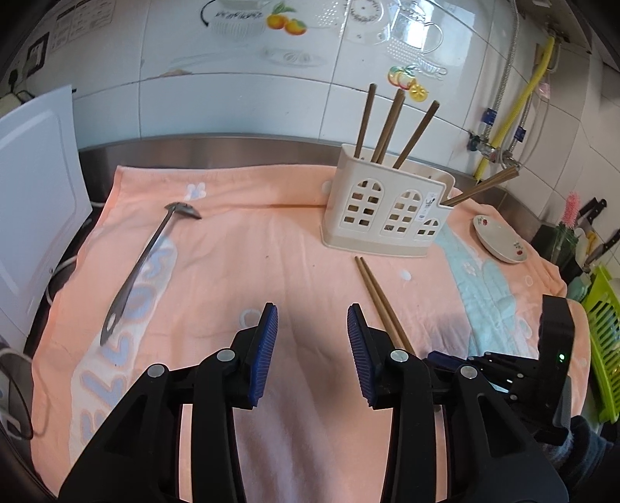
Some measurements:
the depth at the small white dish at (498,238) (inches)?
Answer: 19.6 in.
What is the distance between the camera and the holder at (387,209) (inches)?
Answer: Roughly 12.2 in.
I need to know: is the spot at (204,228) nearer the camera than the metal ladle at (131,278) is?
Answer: no
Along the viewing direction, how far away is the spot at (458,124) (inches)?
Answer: 16.2 in from the camera.
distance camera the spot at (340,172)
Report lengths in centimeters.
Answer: About 30.0 cm from the camera.
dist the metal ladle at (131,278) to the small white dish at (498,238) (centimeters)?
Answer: Approximately 76.8 cm.
